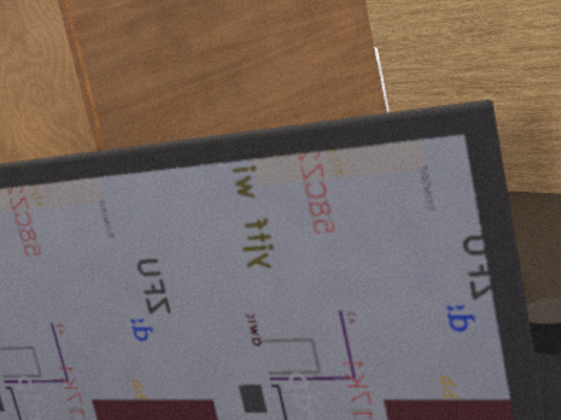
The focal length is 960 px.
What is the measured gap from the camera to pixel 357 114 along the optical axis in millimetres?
823

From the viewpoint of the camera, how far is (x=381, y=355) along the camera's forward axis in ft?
1.134

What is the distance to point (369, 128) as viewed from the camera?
1.047 feet

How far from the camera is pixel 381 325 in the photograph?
342 mm

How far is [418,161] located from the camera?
316 mm

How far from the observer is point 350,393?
35.6cm

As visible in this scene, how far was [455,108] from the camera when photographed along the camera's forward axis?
1.008 feet

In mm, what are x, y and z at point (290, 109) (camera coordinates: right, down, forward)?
(8, -79, 751)

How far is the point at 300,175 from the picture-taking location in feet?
1.094

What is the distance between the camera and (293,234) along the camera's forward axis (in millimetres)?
342
